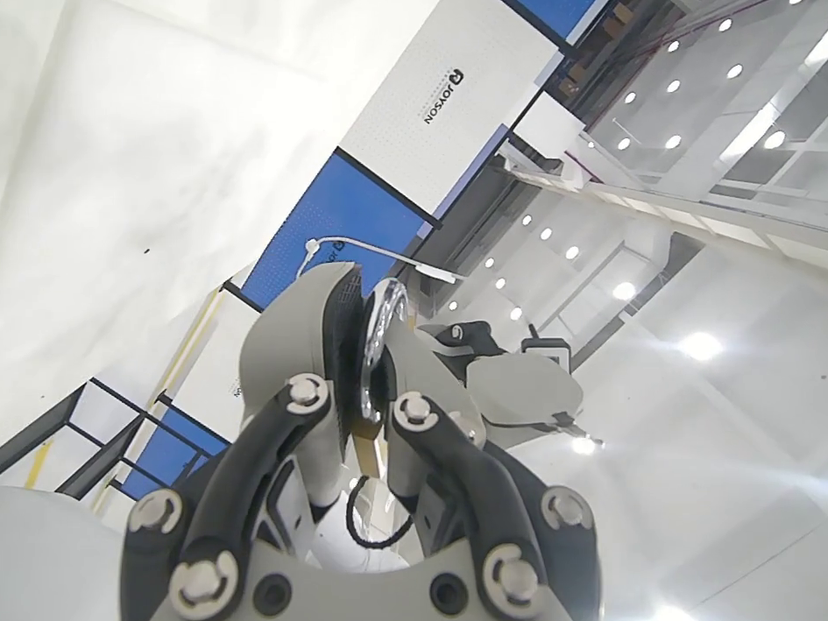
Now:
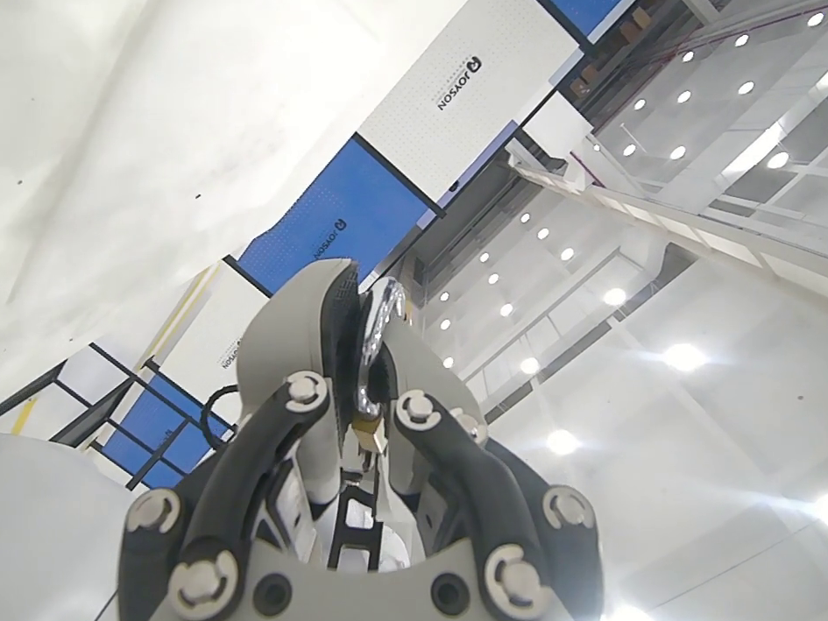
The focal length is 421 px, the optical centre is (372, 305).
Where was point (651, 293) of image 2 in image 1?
[660, 285]
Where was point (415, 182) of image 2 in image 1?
[408, 196]
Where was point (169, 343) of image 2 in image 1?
[180, 376]
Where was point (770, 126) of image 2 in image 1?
[763, 107]
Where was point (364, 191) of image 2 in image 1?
[359, 209]
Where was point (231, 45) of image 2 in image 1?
[143, 115]
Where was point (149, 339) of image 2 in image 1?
[159, 373]
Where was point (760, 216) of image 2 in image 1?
[763, 197]
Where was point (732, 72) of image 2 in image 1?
[719, 57]
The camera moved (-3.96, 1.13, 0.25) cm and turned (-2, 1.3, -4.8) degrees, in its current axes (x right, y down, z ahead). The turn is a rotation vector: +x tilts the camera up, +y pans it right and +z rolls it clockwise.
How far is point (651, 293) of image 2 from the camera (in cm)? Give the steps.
Same point in image 1: (660, 285)
Lens distortion: small
With the camera's turn undone = (660, 285) rotated by (2, -1.3, 4.8) degrees = (648, 294)
Shift in x = 648 - 651 = -3 px, too small to triangulate
Depth ~ 833.3 cm
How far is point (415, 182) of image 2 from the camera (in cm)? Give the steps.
Same point in image 1: (408, 196)
Lens distortion: small
With the camera's turn undone = (408, 196) rotated by (2, -1.3, 4.8) degrees = (408, 183)
Shift in x = 408 - 415 = -7 px, too small to triangulate
Depth ~ 323.5 cm
